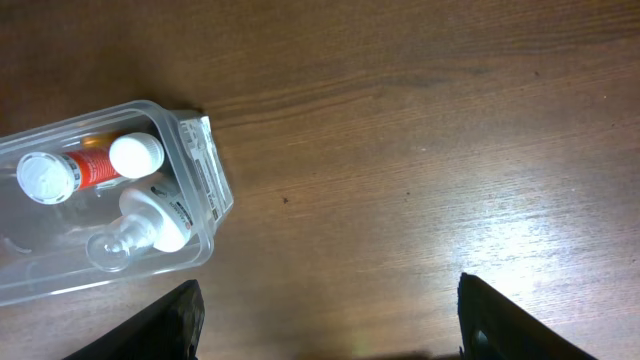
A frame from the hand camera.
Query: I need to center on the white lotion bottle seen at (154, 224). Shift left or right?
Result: left
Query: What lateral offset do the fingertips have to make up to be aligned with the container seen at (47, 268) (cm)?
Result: 33.0 cm left
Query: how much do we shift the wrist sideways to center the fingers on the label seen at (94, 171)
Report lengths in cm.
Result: 15.4 cm left
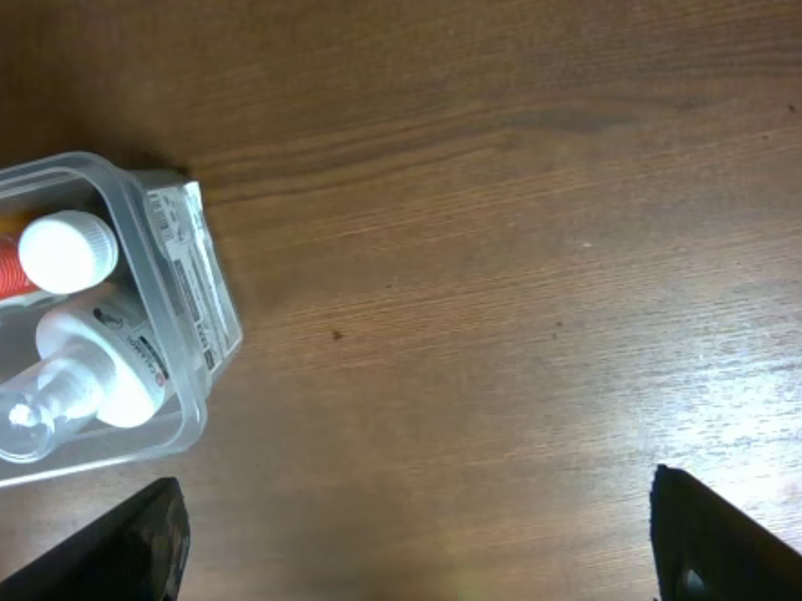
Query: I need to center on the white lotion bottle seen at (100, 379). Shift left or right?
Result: left
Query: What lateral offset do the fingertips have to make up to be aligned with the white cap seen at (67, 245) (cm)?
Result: 12.3 cm left
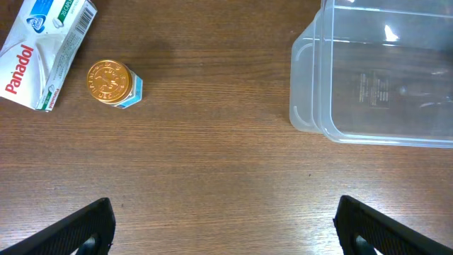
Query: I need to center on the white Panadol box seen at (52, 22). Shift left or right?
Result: left
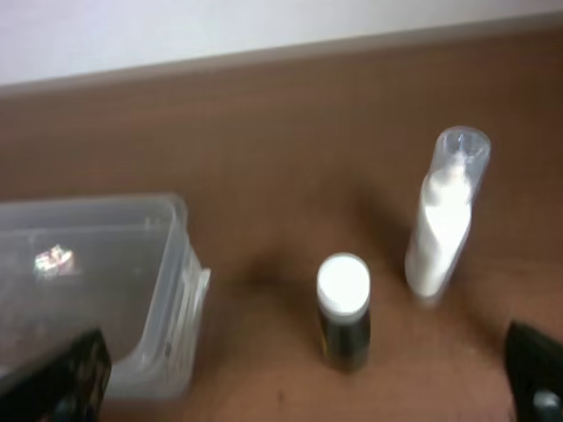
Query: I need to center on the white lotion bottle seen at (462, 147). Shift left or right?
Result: right
